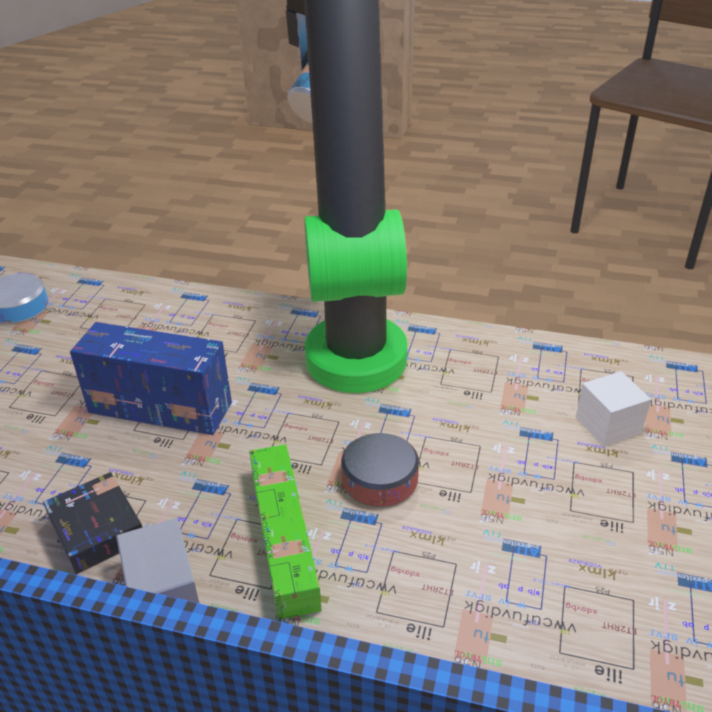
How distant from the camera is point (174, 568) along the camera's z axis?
2.469 feet

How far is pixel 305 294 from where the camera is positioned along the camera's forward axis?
2.40 meters

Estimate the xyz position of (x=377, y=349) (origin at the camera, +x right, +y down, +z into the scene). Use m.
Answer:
(0.027, -0.009, 1.010)

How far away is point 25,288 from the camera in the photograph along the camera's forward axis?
114.3 centimetres

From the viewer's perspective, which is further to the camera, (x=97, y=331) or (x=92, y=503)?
(x=97, y=331)

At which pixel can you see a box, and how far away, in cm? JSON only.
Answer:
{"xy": [91, 520], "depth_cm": 81.8}

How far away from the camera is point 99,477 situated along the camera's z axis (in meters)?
0.86

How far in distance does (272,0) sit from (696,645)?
2886mm

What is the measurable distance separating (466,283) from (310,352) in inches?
58.14

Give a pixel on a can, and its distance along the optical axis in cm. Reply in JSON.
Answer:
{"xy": [379, 469], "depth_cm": 85.9}

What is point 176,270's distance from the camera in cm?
251.0

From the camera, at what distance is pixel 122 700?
515mm

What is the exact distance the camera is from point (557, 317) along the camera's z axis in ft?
7.50

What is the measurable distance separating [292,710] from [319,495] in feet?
1.37

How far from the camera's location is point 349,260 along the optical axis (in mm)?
906

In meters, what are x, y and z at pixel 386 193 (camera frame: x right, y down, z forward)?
(0.109, -0.585, 2.891)

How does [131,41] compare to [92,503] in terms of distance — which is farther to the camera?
[131,41]

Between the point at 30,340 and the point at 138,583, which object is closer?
the point at 138,583

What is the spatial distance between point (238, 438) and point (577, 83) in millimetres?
3279
